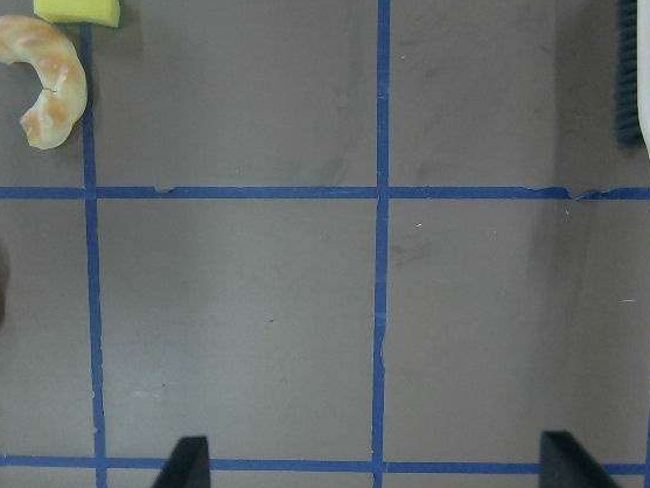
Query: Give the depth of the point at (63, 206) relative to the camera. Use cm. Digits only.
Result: 46
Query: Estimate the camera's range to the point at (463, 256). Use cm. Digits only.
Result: 45
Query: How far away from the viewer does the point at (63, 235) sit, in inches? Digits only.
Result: 18
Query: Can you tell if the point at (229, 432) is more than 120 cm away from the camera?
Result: No
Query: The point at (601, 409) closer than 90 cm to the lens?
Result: Yes
